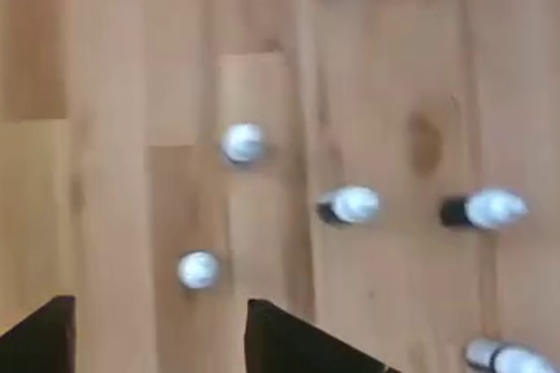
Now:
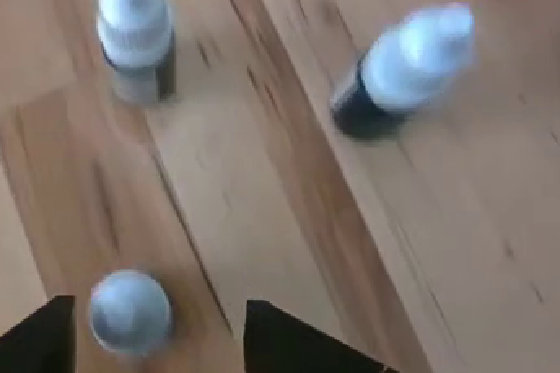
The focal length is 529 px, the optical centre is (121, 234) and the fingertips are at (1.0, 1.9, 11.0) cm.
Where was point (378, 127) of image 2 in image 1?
[334, 221]
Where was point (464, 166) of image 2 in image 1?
[366, 252]
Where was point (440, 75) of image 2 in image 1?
[363, 216]
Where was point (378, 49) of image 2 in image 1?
[343, 193]
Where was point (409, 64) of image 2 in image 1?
[351, 208]
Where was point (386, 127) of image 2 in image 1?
[337, 223]
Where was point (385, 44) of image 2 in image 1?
[345, 193]
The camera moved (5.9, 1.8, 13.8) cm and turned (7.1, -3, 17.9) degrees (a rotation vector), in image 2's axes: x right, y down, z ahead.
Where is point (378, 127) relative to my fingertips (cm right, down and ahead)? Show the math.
In image 1: (334, 221)
Lens distortion: small
With the camera's turn undone = (334, 221) rotated by (-7.1, 3, -17.9) degrees = (361, 215)
Disparity in y = 215 - 127 = 88 px
Pixels from centre = 215 - 234 = -19 px
Depth = (focal length * move down - pixels from centre * move ahead) / disparity = (529 * 1.8 - (-19) * 13.8) / 88 = (952.2 - (-262.2)) / 88 = 1214.4 / 88 = 13.8 cm
Right of the camera = (x - centre x) * depth / focal length = (378 - 121) * 13.8 / 529 = 6.7 cm
Down from the camera = (y - centre y) * depth / focal length = (127 - 234) * 13.8 / 529 = -2.8 cm
From the fingertips = (right, down, depth) - fingertips = (6.7, -2.8, 13.8) - (1.0, 1.9, 11.0) = (5.7, -4.7, 2.8) cm
Between the fingers? no
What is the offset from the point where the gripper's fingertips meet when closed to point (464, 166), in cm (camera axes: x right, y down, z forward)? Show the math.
In image 1: (366, 252)
Lens distortion: small
With the camera's turn undone = (366, 252) rotated by (-7.1, 3, -17.9) degrees = (405, 235)
Disparity in y = 235 - 166 = 69 px
Pixels from centre = 235 - 234 = 1 px
Depth = (focal length * move down - pixels from centre * move ahead) / disparity = (529 * 1.8 - 1 * 13.8) / 69 = (952.2 - 13.8) / 69 = 938.4 / 69 = 13.6 cm
Right of the camera = (x - centre x) * depth / focal length = (464 - 121) * 13.6 / 529 = 8.8 cm
Down from the camera = (y - centre y) * depth / focal length = (166 - 234) * 13.6 / 529 = -1.7 cm
From the fingertips = (right, down, depth) - fingertips = (8.8, -1.7, 13.6) - (1.0, 1.9, 11.0) = (7.8, -3.6, 2.6) cm
Between the fingers? no
